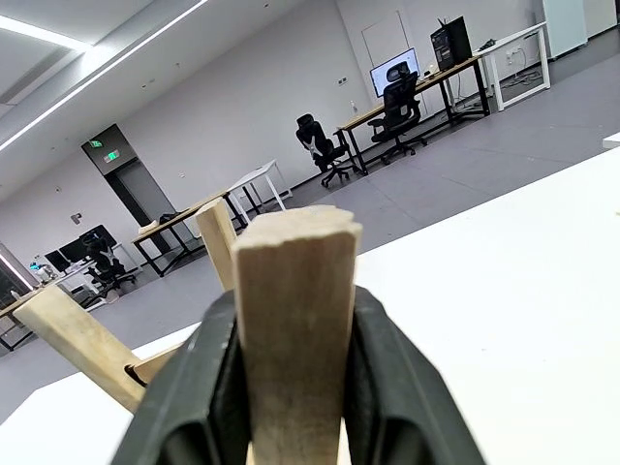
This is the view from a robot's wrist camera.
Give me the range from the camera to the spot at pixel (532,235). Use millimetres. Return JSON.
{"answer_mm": 331}
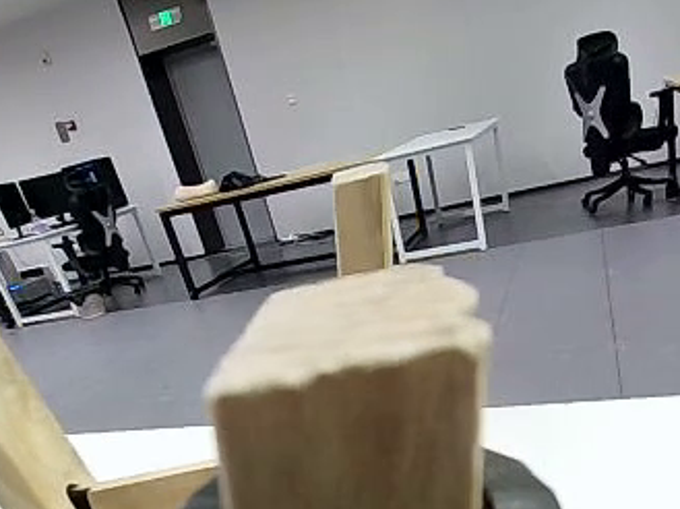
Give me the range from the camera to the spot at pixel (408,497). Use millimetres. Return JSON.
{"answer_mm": 57}
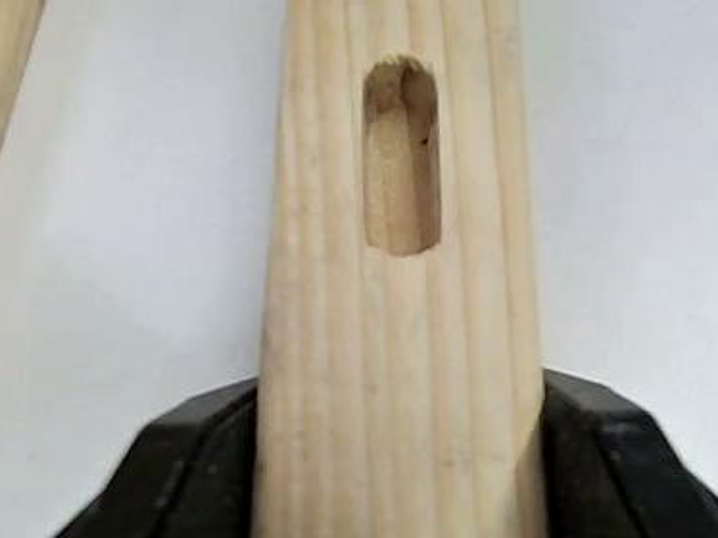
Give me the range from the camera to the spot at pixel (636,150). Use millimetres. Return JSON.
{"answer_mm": 117}
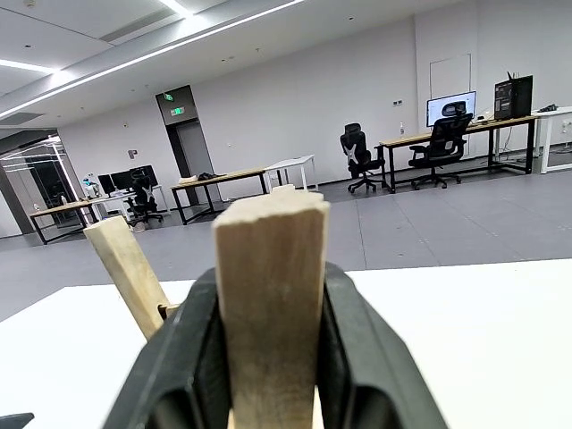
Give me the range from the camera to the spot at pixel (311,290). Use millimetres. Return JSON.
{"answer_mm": 63}
